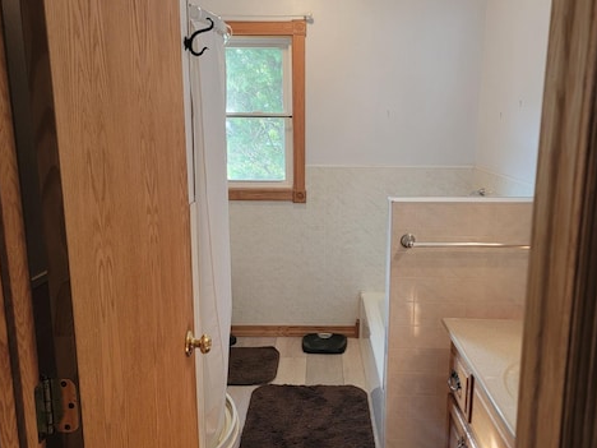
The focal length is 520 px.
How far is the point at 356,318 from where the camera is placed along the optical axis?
12.3 feet

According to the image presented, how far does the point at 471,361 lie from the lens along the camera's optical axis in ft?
5.67

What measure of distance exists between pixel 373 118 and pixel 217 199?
1.70 m

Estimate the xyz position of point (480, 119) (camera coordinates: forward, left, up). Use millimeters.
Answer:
(3429, -1205, 692)

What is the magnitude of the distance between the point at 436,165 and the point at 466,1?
1.05 metres

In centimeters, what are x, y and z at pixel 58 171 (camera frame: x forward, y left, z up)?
(70, 32, 7)

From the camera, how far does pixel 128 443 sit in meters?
0.93

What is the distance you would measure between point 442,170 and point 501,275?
1.57 metres

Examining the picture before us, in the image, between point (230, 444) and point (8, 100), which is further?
point (230, 444)

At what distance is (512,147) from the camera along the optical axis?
9.19 feet

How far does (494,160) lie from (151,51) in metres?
2.51

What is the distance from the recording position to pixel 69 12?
2.41ft

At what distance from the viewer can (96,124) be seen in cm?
81

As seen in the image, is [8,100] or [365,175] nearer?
[8,100]

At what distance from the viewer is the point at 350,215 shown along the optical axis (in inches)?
143

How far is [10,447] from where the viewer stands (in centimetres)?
64

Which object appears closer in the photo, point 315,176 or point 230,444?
point 230,444

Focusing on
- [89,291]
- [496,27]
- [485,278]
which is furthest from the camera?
[496,27]

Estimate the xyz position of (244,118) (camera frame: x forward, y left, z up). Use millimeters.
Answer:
(3606, 375, 733)

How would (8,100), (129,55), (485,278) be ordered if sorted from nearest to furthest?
(8,100) < (129,55) < (485,278)

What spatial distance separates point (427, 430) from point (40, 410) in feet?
6.19

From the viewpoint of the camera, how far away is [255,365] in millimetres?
3347

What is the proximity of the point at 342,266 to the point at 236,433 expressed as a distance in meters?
1.55
